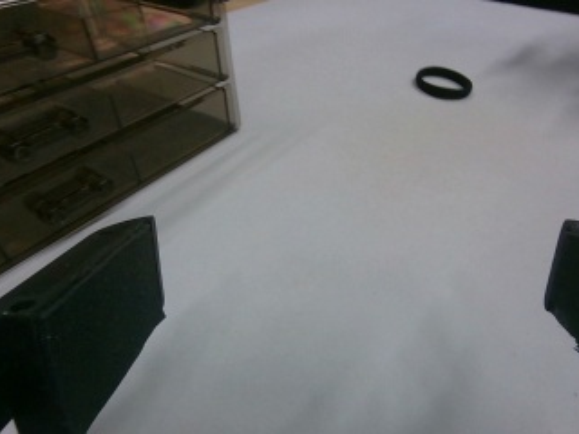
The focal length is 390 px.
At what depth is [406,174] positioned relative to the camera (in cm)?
23.6

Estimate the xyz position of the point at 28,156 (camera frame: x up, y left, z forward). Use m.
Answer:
(0.026, 0.110, 0.173)

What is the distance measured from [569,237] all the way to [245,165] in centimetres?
19.2

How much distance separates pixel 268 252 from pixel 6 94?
0.123m

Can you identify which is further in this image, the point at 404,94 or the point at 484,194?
the point at 404,94

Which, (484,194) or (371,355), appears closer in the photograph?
(371,355)

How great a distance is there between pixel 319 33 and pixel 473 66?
0.554ft

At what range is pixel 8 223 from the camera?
0.583 feet

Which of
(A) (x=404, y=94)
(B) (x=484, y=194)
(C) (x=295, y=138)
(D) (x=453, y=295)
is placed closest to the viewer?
(D) (x=453, y=295)

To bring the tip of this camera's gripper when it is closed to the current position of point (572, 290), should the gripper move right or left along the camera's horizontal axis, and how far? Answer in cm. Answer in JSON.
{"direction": "right", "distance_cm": 4.0}

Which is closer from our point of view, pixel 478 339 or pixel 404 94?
pixel 478 339

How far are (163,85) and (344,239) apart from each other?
12.6cm

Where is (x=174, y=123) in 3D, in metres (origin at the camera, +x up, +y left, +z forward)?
(0.053, 0.065, 0.229)

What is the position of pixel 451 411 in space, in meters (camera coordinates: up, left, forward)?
(-0.069, -0.058, 0.135)

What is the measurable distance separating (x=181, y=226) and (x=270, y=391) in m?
0.099

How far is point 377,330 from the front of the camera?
0.522ft

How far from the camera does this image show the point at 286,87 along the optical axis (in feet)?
1.077

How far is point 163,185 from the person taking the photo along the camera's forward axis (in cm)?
23.2

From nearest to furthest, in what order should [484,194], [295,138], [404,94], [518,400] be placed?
[518,400] → [484,194] → [295,138] → [404,94]

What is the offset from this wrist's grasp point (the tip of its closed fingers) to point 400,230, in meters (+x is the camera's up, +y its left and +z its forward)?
(-0.005, -0.040, 0.090)

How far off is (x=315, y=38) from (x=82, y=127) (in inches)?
11.87

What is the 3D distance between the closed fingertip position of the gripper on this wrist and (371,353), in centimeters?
6.7

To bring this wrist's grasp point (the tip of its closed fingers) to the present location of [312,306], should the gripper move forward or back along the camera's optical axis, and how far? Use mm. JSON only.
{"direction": "forward", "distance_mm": 58}

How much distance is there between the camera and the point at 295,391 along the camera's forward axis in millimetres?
142

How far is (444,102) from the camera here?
0.306 metres

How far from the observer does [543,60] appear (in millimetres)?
367

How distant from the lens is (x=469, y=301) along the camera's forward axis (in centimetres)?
16.8
